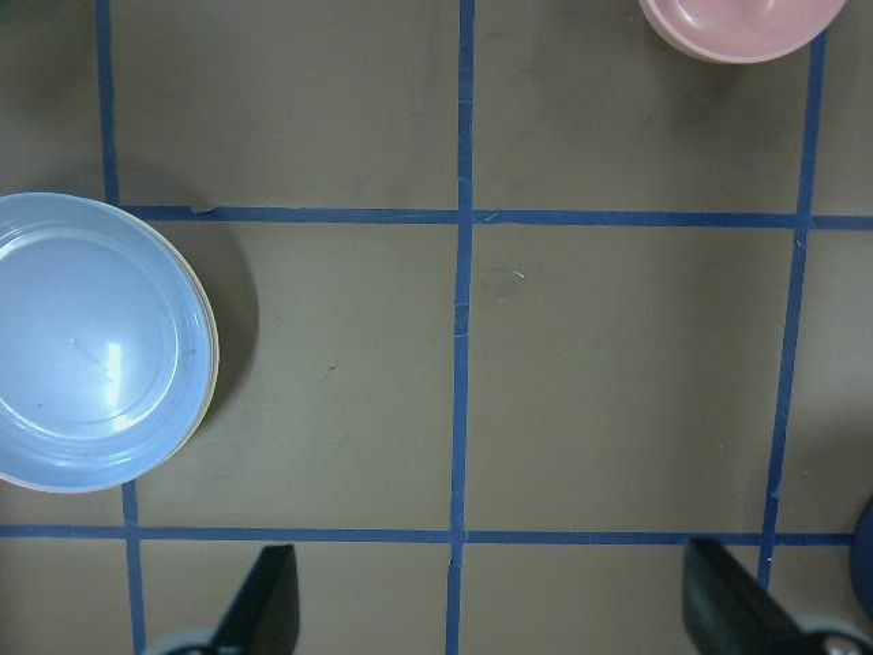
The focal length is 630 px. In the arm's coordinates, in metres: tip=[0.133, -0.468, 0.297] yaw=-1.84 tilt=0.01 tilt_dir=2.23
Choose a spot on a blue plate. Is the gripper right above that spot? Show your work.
Blue plate: pixel (111, 337)
Spot straight below the gripper: (458, 366)
Offset right in the picture ≈ -0.247 m
Offset up in the picture ≈ 0.025 m
Picture right, in the arm's axes = (cos(yaw), sin(yaw)) = (cos(-1.84), sin(-1.84)) = (-0.266, -0.964)
Picture up, in the arm's axes = (-sin(yaw), cos(yaw)) = (0.964, -0.266)
Move = offset right · picture right + offset up · picture up = -0.247 · (-0.266, -0.964) + 0.025 · (0.964, -0.266) = (0.090, 0.231) m
Target = tip + move = (0.133, -0.468) + (0.090, 0.231) = (0.223, -0.237) m
Distance to move = √(0.090² + 0.231²) = 0.248 m
Lined up (within 0.02 m)? 0.248 ≥ 0.02, so no
